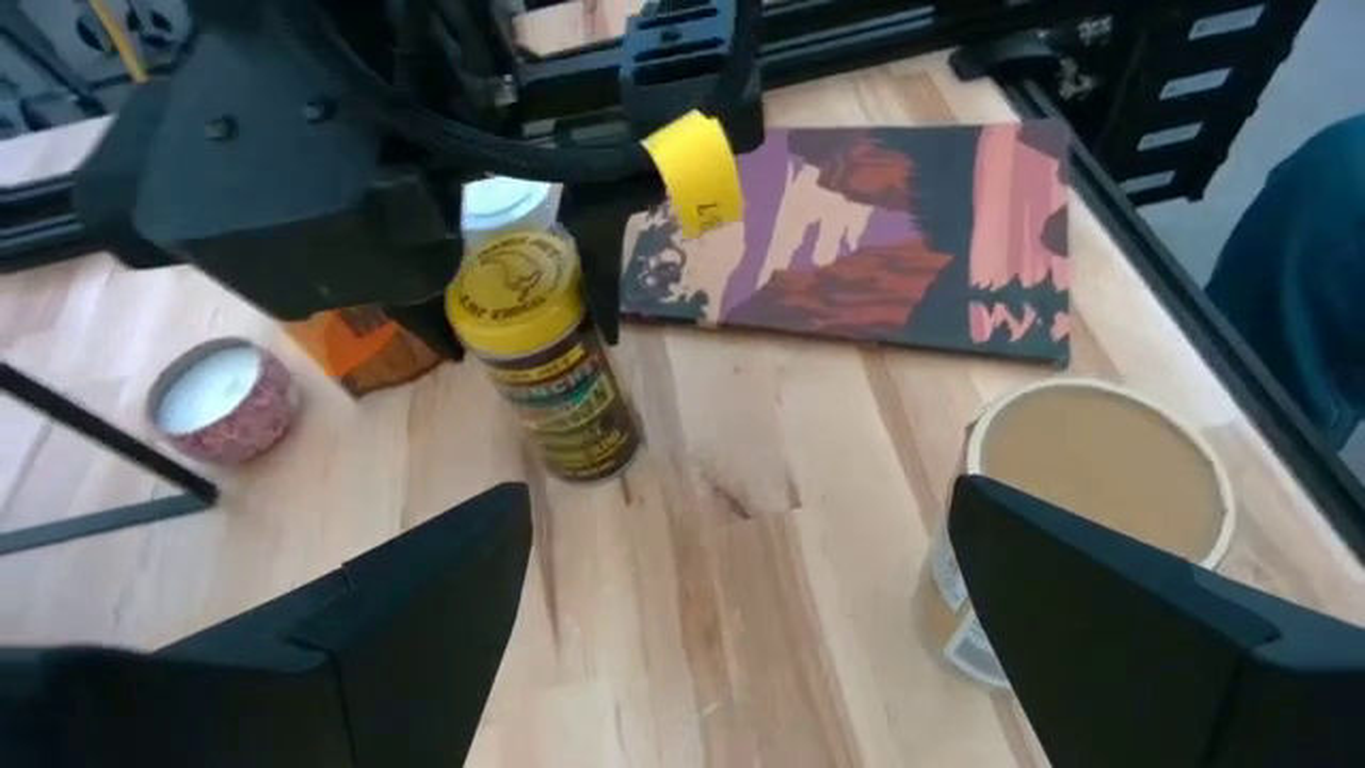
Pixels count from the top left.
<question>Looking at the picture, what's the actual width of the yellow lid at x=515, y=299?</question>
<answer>Approximately 4.5 cm</answer>
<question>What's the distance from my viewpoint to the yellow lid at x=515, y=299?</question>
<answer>Approximately 22.6 cm</answer>
